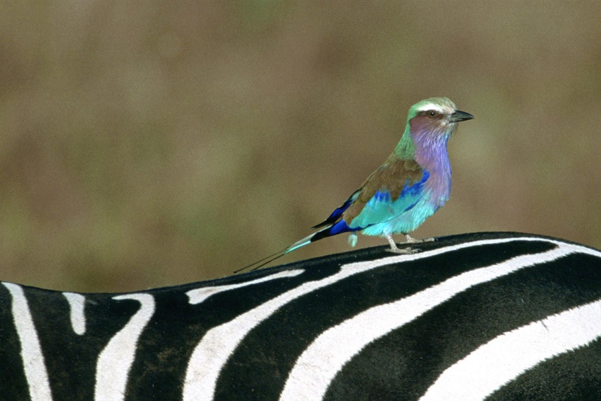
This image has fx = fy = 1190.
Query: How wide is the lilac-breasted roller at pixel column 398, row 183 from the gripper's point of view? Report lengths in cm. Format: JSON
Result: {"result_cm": 8.1}
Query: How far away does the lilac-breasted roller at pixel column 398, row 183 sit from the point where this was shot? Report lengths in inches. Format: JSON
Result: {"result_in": 54.5}
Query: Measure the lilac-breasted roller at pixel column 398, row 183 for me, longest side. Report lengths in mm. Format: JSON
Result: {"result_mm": 330}
